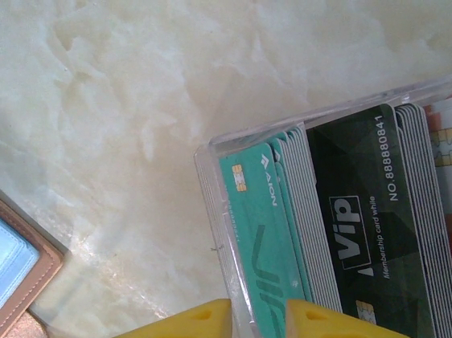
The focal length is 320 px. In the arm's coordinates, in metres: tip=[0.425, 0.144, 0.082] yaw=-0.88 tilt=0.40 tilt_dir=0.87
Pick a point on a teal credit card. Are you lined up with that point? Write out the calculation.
Teal credit card: at (256, 202)
Spot straight below the gripper: (264, 282)
Offset right in the image ≈ -0.004 m
Offset up in the image ≈ 0.032 m
Image right, in the arm's axes = (cos(yaw), sin(yaw)) = (cos(-0.88), sin(-0.88)) = (0.637, -0.771)
Image up, in the arm's axes = (-sin(yaw), cos(yaw)) = (0.771, 0.637)
Move = offset right * image right + offset up * image up = -0.004 * (0.637, -0.771) + 0.032 * (0.771, 0.637) = (0.022, 0.023) m
Goal = tip + move = (0.425, 0.144) + (0.022, 0.023) = (0.447, 0.167) m
Length of the move = sqrt(0.022^2 + 0.023^2) = 0.032 m
Lined up (within 0.02 m)? 0.032 >= 0.02, so no
